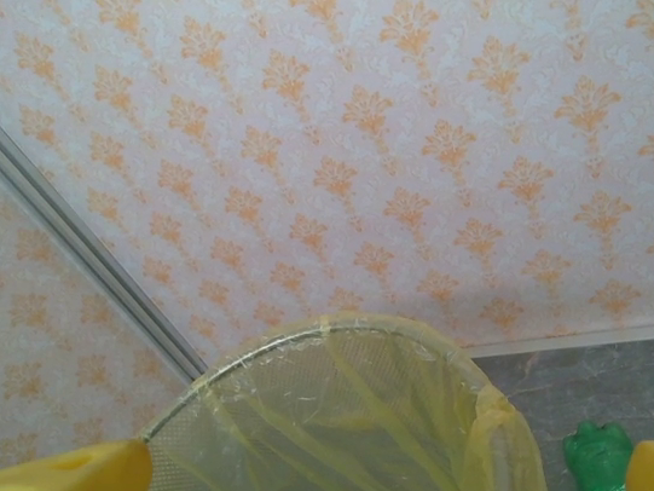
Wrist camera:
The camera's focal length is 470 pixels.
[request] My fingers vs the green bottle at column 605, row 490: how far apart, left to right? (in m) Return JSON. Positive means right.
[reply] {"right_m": 0.182}
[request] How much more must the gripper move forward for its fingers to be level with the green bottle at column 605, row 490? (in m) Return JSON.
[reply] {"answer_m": 0.212}
